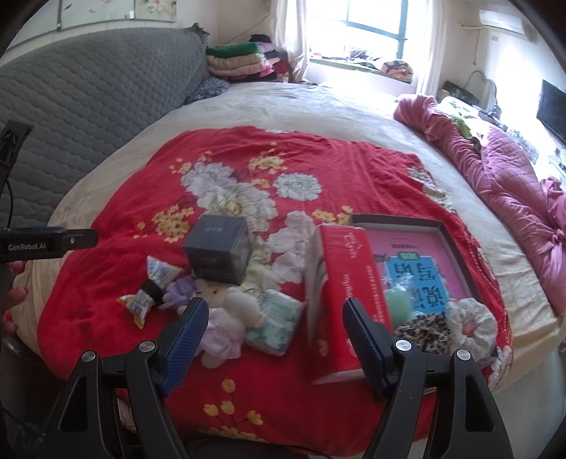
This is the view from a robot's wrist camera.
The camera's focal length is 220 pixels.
Along the viewing direction, how far away is the spot at pixel (363, 171)? Round it. Spell it out. -> Fifty-five centimetres
What is the distance between the camera and the spot at pixel (192, 178)? Round it. Spell it out. -> Fifty centimetres
Give the 3D distance separating the spot at pixel (156, 141) and the spot at pixel (363, 171). Round it. Spell it out. -> Seventy centimetres
What's the distance between the spot at pixel (450, 223) and the spot at pixel (267, 416)? Round it. Spell it out. -> Fifty-two centimetres
Does the spot at pixel (156, 141) appear deeper in the image than the spot at pixel (167, 196)? Return a boolean. -> True
From where the camera sits, does the spot at pixel (267, 416) lie nearer than the spot at pixel (184, 232)? Return a boolean. -> True
Say the depth of the spot at pixel (450, 223). Round it. Spell it out. -> Forty-one centimetres
